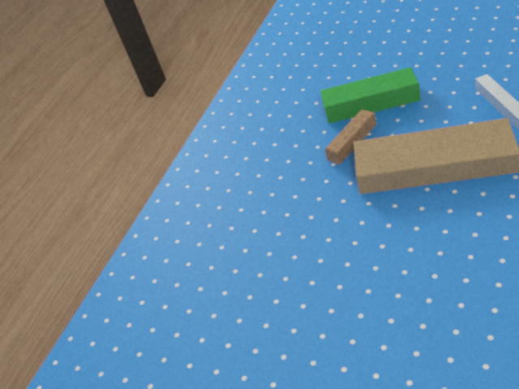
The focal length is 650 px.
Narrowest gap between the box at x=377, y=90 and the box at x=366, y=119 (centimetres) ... 0.9
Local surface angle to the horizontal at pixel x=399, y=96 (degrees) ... 90
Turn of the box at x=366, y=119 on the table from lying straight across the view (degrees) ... 51
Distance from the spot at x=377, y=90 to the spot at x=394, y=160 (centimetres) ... 10.1
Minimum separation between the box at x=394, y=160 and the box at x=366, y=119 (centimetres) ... 0.9
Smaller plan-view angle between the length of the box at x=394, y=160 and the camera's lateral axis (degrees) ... 3
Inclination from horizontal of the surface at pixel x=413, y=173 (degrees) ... 89
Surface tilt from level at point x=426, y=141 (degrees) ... 0
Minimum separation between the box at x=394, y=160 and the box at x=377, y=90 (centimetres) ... 5.9
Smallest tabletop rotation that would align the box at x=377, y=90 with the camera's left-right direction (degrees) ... 5
